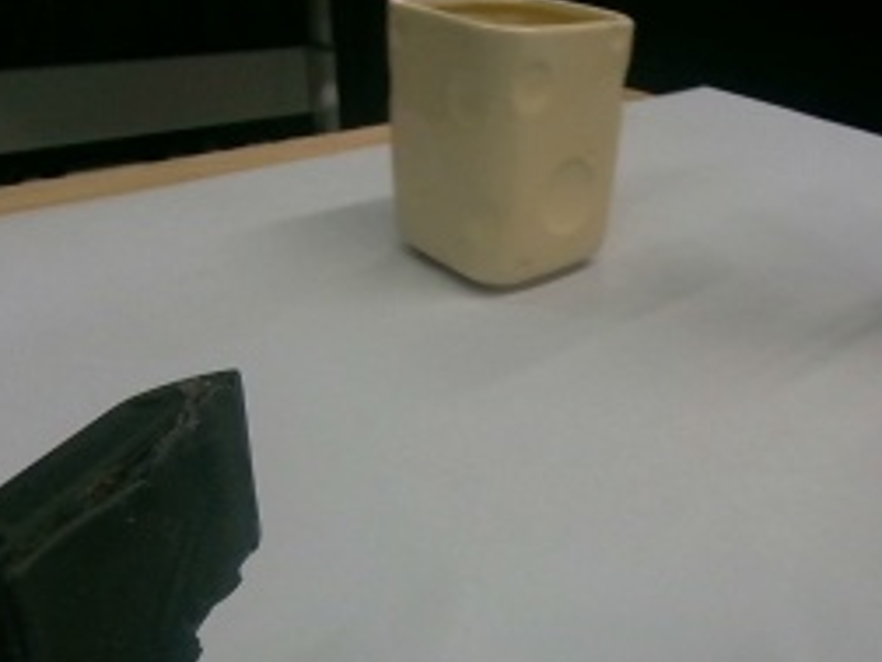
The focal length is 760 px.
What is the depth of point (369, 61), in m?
2.269
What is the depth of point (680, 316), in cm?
33.6
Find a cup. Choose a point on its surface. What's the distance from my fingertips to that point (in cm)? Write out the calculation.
Where the fingertips would meet: at (621, 426), depth ≈ 11.4 cm
Cup: at (509, 57), depth ≈ 27.8 cm
Forward = object depth - fingertip depth = 27.8 - 11.4 = 16.4 cm
Right of the fingertips ≈ -2.7 cm
Down from the fingertips ≈ -12.4 cm
Straight-line distance = √(forward² + right² + down²) = √(16.4² + (-2.7)² + (-12.4)²) = 20.7 cm
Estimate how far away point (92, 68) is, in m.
1.478
